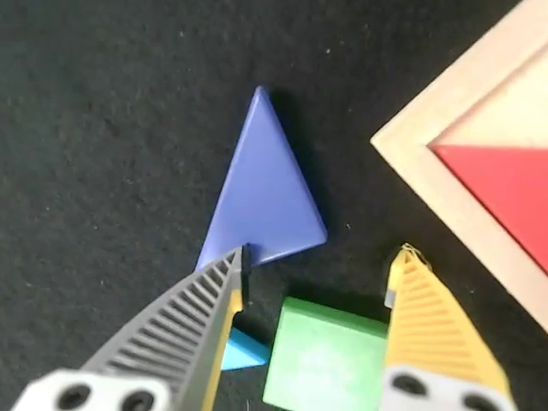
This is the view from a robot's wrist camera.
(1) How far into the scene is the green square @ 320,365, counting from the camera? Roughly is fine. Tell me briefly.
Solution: 11cm, roughly.
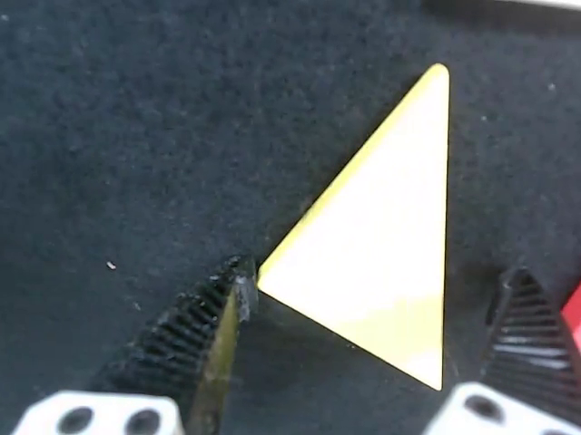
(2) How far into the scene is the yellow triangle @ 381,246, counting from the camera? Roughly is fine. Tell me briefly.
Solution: 12cm, roughly.
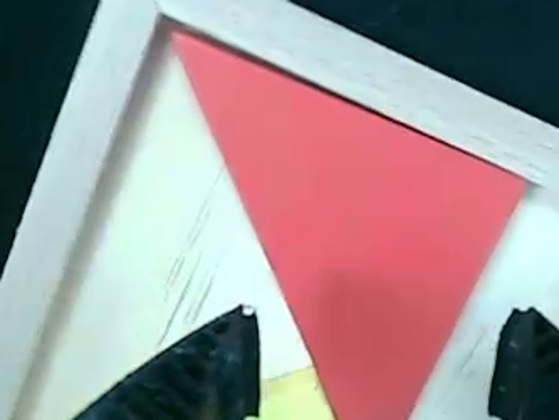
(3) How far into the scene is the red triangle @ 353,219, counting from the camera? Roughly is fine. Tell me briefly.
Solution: 15cm, roughly.
